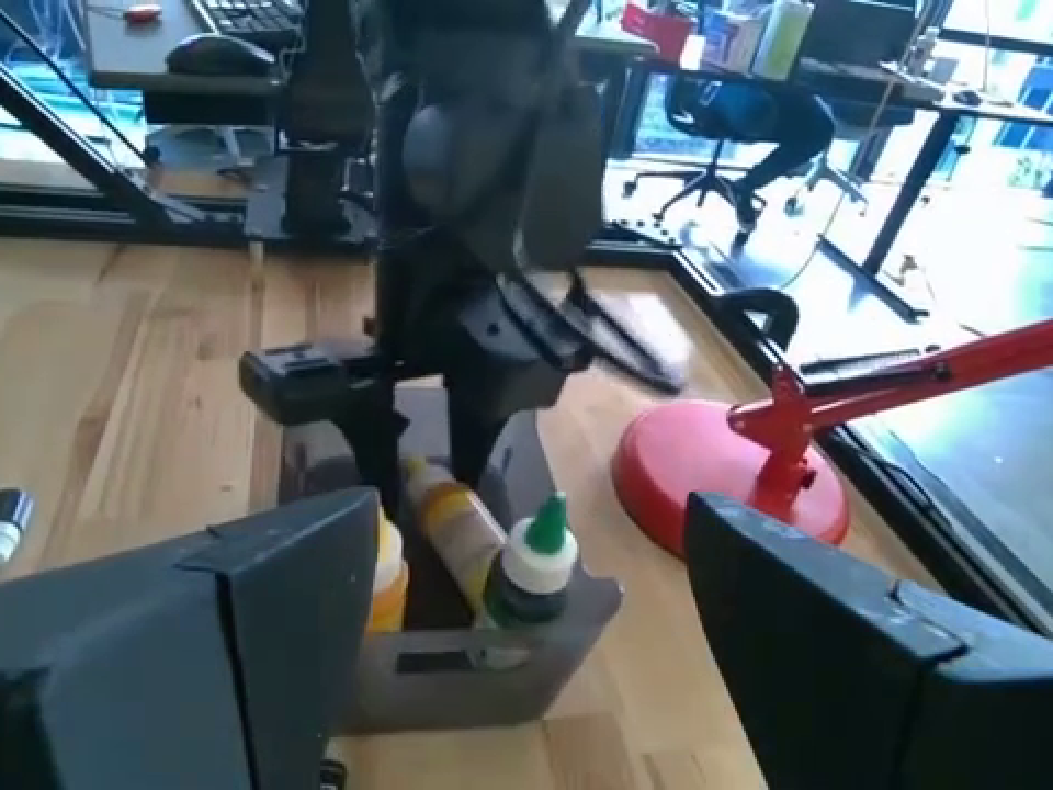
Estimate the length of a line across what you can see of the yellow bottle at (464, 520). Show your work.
True size ≈ 2.8 cm
Endpoints: (431, 542), (485, 508)
Size in the image = √((485 - 431)² + (542 - 508)²) = 64 px
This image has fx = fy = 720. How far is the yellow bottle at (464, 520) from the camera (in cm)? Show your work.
Depth = focal length · true size / size in the image = 720 · 2.8 / 64 = 31.5 cm
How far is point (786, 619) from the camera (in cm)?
7.8
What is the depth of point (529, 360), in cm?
28.9
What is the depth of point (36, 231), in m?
0.604
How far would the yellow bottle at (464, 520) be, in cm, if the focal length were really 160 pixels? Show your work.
Depth = focal length · true size / size in the image = 160 · 2.8 / 64 = 7.0 cm
